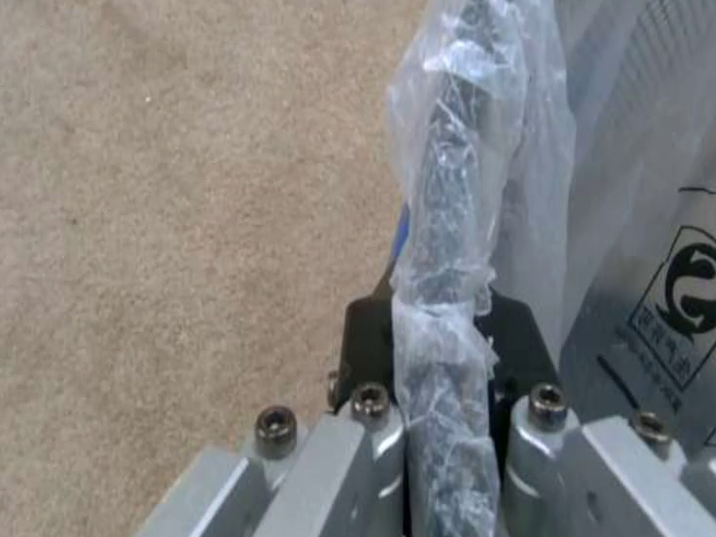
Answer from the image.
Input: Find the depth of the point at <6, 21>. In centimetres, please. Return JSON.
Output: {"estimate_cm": 47.8}
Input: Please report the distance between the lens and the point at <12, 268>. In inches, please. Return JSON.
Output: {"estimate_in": 15.2}
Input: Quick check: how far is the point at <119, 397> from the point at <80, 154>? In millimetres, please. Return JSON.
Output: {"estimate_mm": 170}
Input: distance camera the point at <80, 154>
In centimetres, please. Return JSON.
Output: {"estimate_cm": 41.5}
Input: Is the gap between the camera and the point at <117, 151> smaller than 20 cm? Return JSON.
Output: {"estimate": false}
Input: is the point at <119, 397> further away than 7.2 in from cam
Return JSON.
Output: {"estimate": true}
